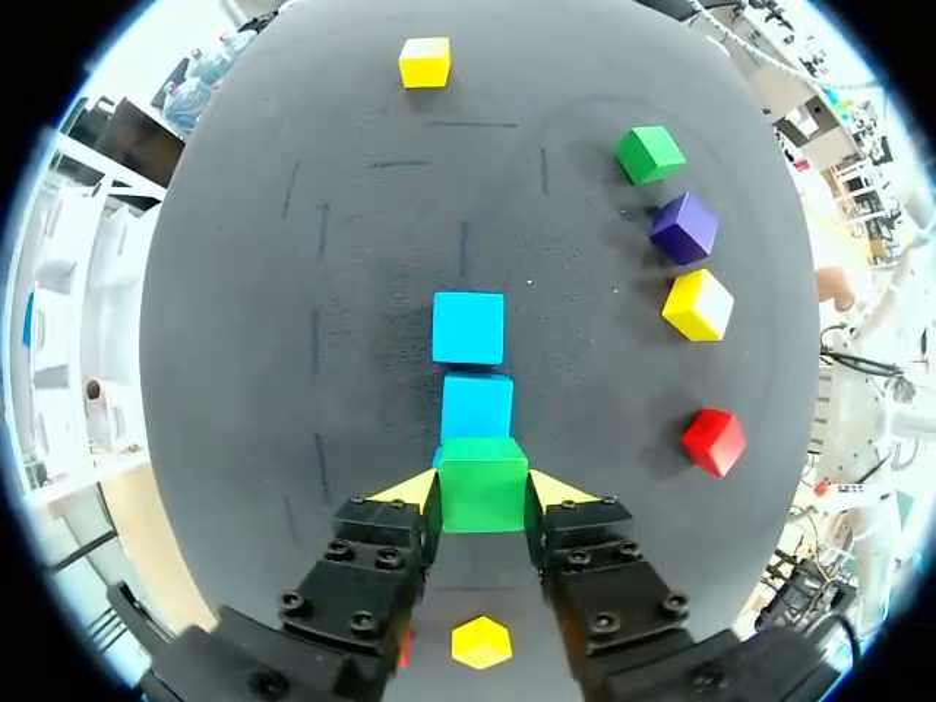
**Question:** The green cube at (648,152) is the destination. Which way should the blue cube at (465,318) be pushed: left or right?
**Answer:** right

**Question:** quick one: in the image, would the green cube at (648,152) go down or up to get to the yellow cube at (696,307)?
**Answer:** down

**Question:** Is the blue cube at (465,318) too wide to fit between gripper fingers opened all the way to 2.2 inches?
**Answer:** nope

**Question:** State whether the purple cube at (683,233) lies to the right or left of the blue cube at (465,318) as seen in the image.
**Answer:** right

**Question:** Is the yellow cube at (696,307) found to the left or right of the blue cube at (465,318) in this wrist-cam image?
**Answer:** right

